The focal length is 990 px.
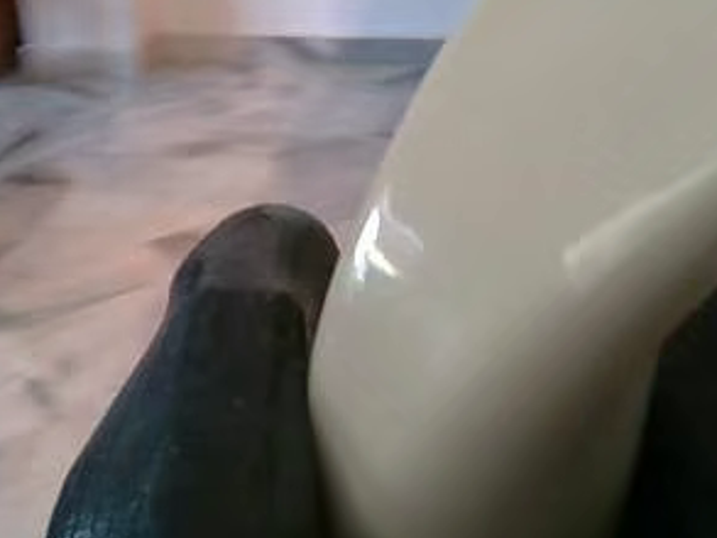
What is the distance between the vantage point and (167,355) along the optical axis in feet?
0.218

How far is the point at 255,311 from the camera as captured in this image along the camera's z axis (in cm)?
6.8

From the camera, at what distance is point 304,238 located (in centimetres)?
7.8

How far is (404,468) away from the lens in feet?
0.193

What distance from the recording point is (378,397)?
0.196ft

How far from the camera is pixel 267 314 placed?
6.8cm

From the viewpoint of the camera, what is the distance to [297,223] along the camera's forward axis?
81 mm

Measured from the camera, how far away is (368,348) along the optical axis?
60 millimetres
